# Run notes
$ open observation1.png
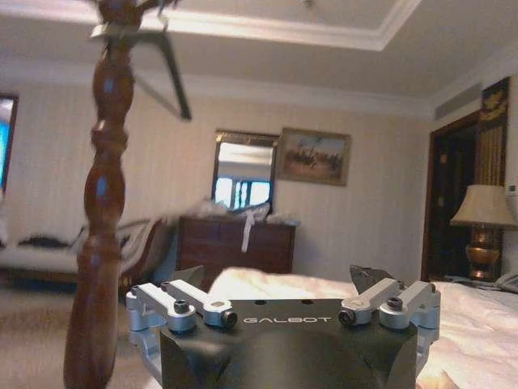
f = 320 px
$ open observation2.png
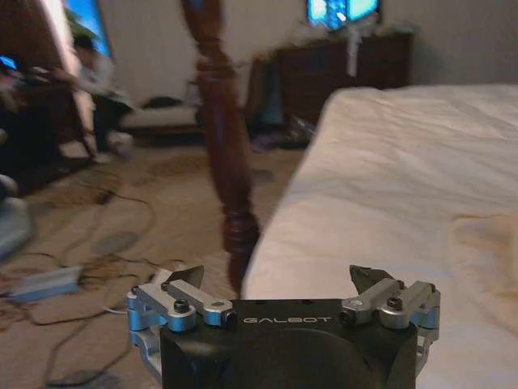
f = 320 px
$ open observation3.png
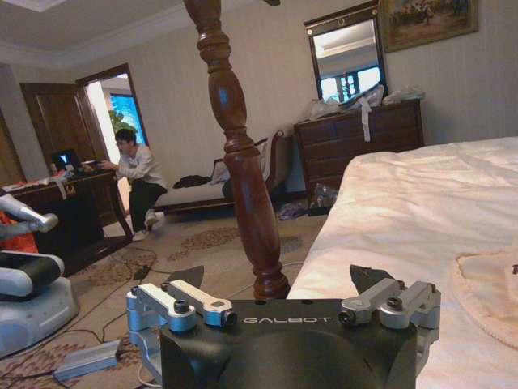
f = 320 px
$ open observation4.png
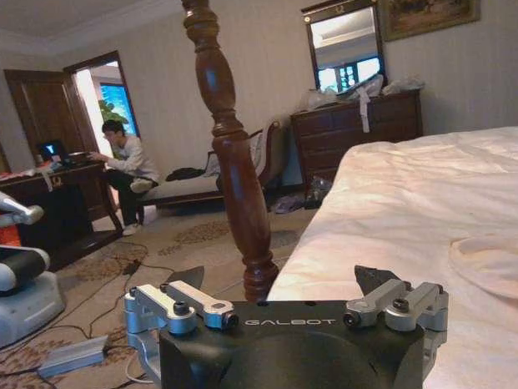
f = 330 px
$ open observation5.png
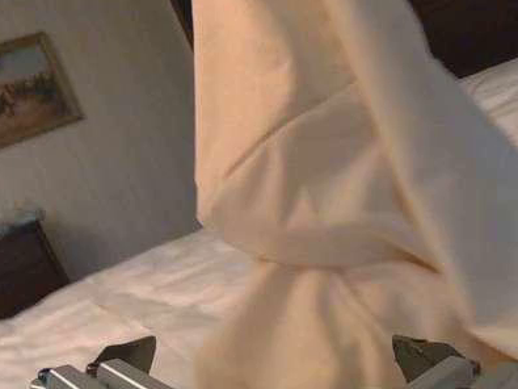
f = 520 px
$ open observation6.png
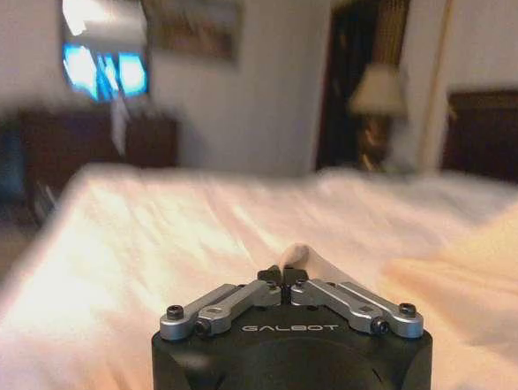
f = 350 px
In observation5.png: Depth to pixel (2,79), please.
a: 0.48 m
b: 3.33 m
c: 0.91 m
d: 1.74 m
b
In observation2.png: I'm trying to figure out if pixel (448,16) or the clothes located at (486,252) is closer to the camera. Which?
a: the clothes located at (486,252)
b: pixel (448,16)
a
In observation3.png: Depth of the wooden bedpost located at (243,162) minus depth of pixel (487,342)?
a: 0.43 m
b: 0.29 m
a
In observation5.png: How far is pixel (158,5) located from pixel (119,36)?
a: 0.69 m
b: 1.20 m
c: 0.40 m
c
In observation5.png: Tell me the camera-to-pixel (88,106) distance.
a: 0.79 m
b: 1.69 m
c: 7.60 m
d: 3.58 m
d
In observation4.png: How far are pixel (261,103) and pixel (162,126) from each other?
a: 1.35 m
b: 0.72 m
a
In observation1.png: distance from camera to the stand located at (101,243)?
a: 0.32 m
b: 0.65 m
b
